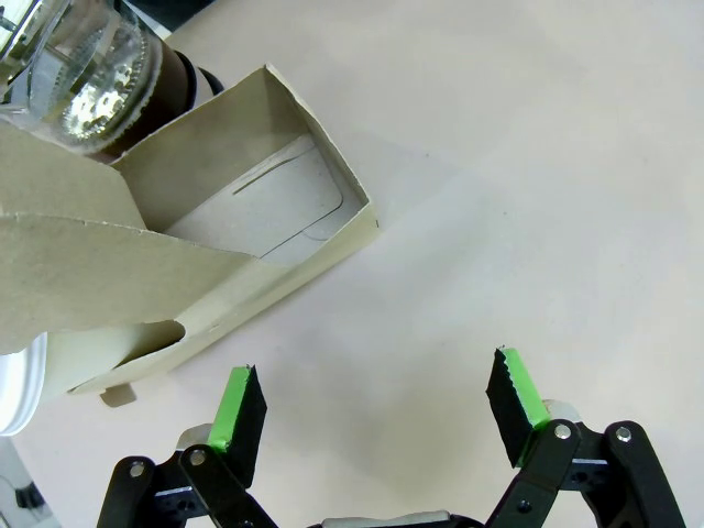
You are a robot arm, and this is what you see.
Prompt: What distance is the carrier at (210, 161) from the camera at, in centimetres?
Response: The carrier at (210, 161) is at a depth of 21.6 centimetres.

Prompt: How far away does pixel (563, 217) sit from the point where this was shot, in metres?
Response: From the viewpoint of this photo, pixel (563, 217) is 0.224 metres away.

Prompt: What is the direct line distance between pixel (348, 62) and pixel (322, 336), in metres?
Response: Pixel (348, 62) and pixel (322, 336) sit about 0.184 metres from each other.

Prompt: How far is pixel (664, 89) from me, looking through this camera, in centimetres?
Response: The distance between the lens and pixel (664, 89) is 21.5 centimetres.

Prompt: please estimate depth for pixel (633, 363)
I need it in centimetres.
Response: The distance from the camera to pixel (633, 363) is 21.2 centimetres.

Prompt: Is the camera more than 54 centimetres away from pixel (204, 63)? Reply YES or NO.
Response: NO

